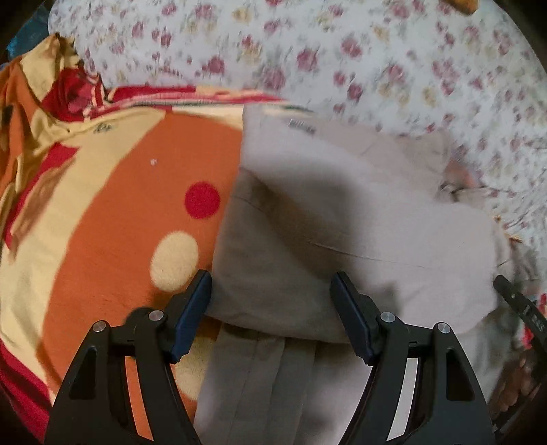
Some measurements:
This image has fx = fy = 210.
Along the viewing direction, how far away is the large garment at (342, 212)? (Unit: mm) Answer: 129
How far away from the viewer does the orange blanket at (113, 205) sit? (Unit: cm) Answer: 12.8
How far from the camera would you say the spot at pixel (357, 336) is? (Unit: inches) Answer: 2.8
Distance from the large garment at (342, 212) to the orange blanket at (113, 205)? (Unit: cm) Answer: 16.6
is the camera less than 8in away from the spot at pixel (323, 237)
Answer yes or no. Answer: yes
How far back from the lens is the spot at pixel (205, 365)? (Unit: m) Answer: 0.094
